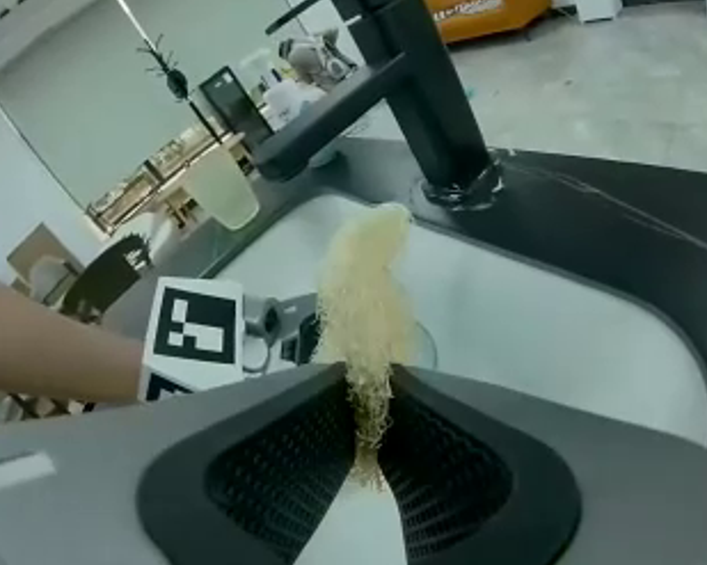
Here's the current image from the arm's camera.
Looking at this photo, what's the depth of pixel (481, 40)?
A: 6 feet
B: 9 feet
B: 9 feet
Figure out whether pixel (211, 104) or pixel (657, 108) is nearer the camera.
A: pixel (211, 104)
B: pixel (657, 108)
B: pixel (657, 108)
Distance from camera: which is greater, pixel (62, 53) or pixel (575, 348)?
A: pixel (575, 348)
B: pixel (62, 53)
B: pixel (62, 53)
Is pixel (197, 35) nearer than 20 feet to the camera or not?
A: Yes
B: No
A: Yes
